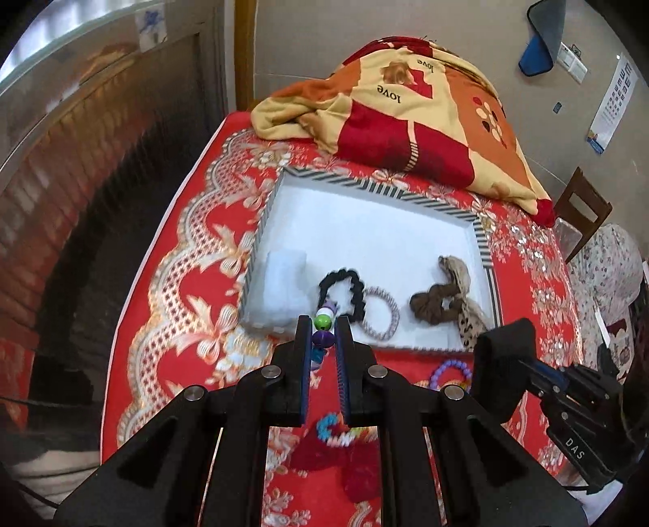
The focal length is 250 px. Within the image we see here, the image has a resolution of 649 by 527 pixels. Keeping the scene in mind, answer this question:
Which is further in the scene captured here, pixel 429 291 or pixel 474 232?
pixel 474 232

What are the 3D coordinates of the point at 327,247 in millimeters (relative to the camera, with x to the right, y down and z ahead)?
(8, -23, 320)

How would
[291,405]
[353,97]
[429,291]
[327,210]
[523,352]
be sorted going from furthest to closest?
[353,97] > [327,210] > [429,291] > [523,352] > [291,405]

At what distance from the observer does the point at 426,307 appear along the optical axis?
0.889 feet

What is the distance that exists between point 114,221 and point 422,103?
0.63 meters

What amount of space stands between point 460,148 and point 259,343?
1.643ft

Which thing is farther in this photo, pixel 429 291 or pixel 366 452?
pixel 429 291

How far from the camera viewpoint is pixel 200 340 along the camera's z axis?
0.24 metres

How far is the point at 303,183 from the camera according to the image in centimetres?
35.6

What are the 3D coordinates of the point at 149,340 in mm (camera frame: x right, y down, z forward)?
(-198, 86, 229)

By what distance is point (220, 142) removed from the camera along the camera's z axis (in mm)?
404

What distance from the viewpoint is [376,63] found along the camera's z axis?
18.00 inches

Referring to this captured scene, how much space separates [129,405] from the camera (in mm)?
188

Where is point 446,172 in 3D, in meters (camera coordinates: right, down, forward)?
(0.235, -0.174, 0.405)

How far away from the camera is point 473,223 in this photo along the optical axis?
371 mm

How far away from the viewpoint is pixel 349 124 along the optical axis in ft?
1.33

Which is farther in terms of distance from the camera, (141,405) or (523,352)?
(141,405)

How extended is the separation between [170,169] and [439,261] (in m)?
0.55

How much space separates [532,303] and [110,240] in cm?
75.3

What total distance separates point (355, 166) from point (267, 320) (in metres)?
0.31

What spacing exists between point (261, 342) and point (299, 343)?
0.584ft

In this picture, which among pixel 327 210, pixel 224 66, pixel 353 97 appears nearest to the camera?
pixel 327 210

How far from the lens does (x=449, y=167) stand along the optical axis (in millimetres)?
400
